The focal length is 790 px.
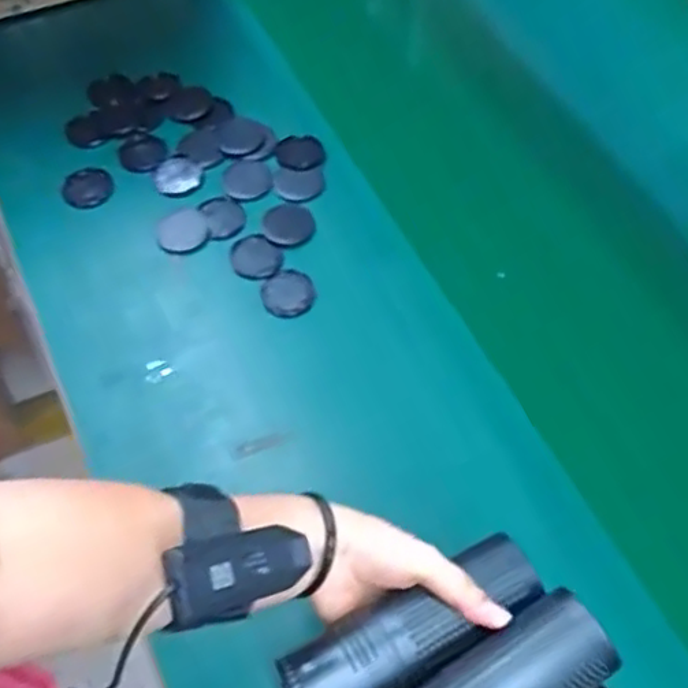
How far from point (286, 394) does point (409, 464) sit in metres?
0.119

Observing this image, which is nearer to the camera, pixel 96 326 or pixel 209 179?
pixel 96 326

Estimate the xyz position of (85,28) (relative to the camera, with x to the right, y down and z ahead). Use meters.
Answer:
(-0.317, -0.387, 0.960)

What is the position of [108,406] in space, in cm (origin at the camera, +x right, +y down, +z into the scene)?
(-20.1, 5.4, 67.3)

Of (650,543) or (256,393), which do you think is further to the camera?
(650,543)

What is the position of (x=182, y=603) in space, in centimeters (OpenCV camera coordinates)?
(-7.3, 11.8, 35.9)

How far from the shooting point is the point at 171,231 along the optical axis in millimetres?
761

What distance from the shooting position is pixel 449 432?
2.175 ft

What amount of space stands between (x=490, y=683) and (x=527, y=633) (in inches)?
1.39

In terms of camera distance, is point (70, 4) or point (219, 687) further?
point (70, 4)

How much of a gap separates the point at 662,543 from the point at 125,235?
75.3cm

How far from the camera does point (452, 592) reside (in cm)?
46.3

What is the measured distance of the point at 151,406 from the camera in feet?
2.207

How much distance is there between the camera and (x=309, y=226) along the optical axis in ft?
2.520

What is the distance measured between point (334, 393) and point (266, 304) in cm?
11.5

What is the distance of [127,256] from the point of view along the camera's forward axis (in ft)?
2.445

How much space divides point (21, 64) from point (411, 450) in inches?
26.79

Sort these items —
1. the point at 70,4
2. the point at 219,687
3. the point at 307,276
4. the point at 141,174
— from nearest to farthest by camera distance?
the point at 219,687 < the point at 307,276 < the point at 141,174 < the point at 70,4

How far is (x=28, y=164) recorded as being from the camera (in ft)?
2.677

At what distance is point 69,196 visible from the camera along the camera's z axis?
794 millimetres

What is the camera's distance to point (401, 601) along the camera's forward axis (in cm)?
47.9

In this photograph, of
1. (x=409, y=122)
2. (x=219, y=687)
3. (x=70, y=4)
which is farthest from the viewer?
(x=409, y=122)

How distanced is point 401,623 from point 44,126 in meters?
0.663
